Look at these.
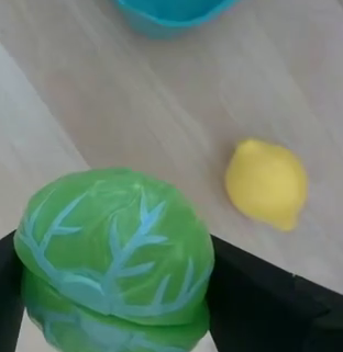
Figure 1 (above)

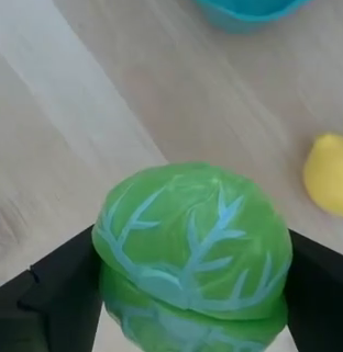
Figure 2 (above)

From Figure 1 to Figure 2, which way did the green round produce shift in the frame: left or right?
right
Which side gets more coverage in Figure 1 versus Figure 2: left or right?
right
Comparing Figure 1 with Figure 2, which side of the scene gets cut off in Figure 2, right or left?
right
